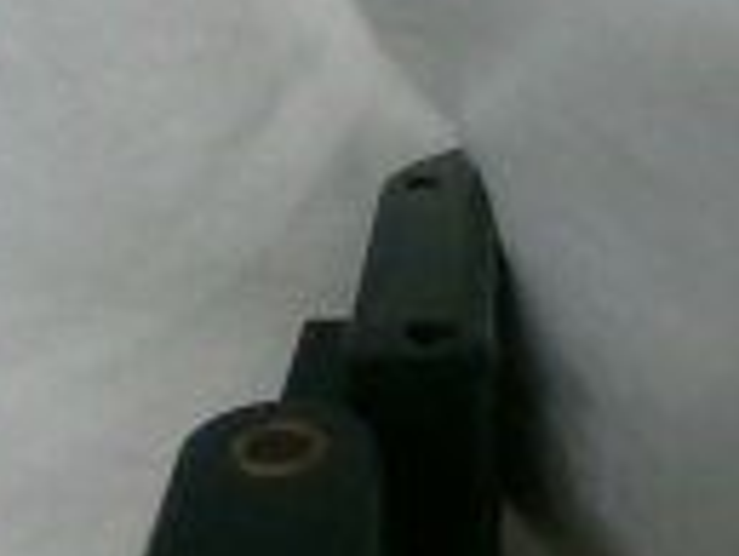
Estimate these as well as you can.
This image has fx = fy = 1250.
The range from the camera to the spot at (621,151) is 3.2 inches.
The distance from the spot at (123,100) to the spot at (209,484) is 2.2 inches.
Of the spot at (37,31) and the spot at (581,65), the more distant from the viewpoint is the spot at (37,31).
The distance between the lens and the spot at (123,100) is 4.6 inches.
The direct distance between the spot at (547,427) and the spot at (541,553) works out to 0.4 inches.
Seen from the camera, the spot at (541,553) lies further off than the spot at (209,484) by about 0.8 inches.
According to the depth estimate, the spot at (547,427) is 3.5 inches from the camera.
